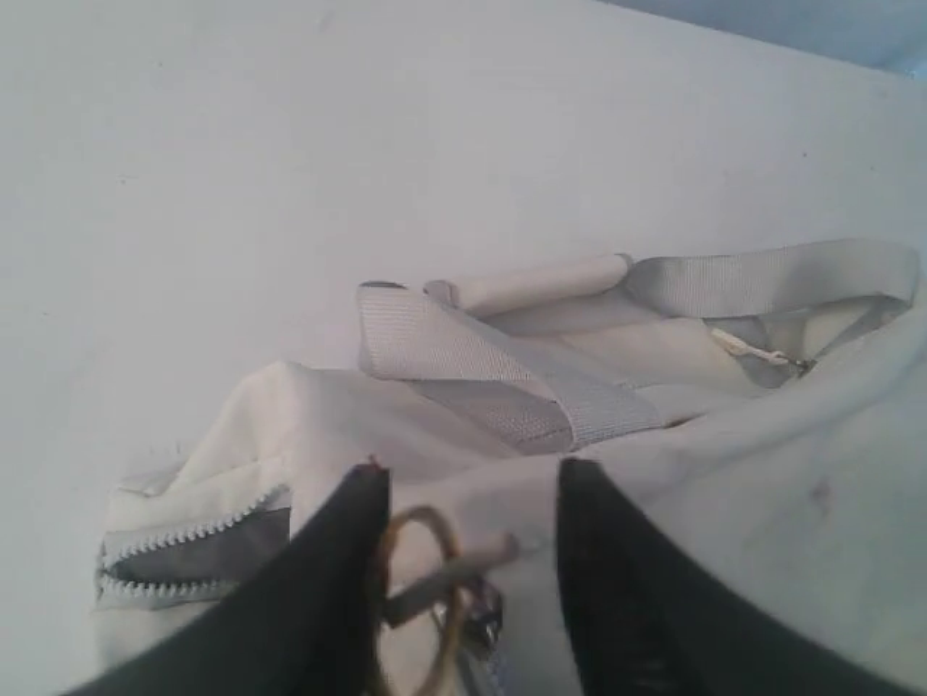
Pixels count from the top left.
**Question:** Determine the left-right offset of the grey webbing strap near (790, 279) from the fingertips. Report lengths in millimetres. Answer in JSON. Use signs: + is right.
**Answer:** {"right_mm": 192}

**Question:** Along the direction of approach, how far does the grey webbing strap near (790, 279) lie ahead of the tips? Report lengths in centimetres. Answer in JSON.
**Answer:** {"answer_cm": 30.2}

